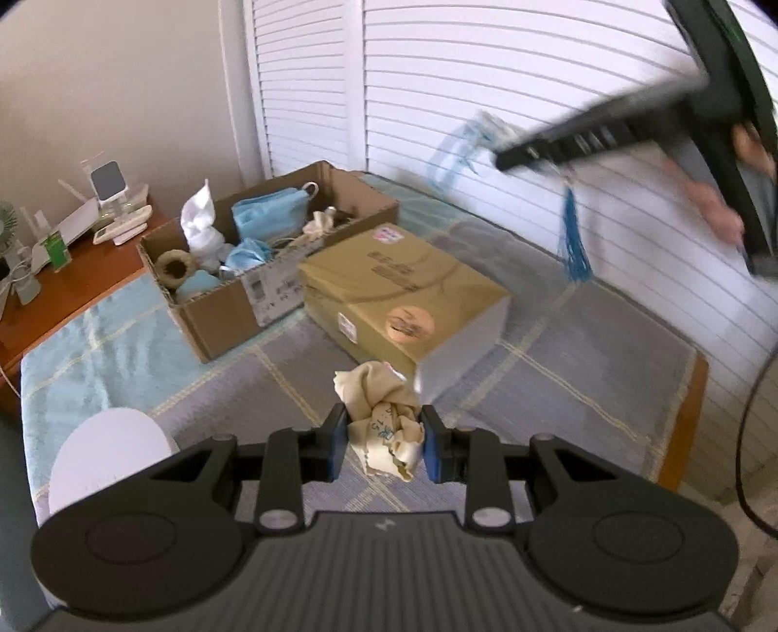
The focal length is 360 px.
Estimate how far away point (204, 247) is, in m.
0.307
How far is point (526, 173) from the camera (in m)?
0.367
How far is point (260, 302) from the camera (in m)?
0.281
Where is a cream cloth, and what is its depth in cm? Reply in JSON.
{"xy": [384, 430], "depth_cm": 13.6}
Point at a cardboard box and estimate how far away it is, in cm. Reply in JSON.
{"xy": [398, 301], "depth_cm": 23.6}
